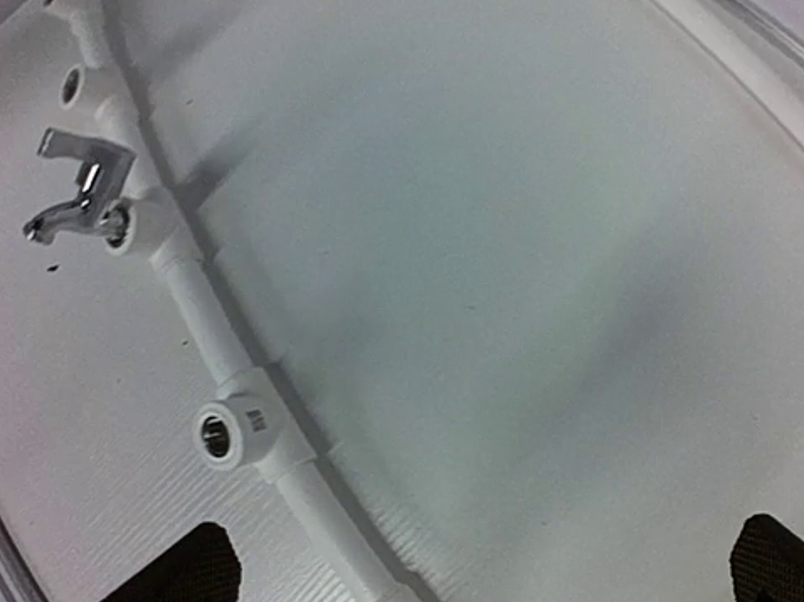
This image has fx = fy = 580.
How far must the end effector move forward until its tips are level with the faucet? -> 205 mm.
